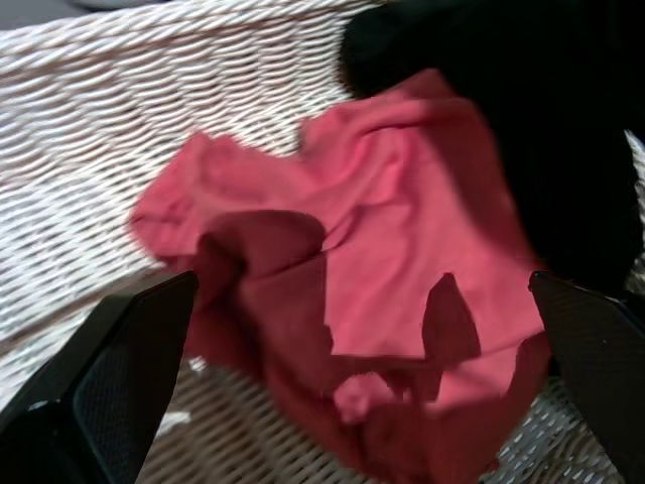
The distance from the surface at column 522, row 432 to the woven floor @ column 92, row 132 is 28.3 cm.
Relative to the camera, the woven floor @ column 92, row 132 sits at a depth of 18.1 cm.
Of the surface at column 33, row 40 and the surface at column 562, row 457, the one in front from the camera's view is the surface at column 33, row 40.
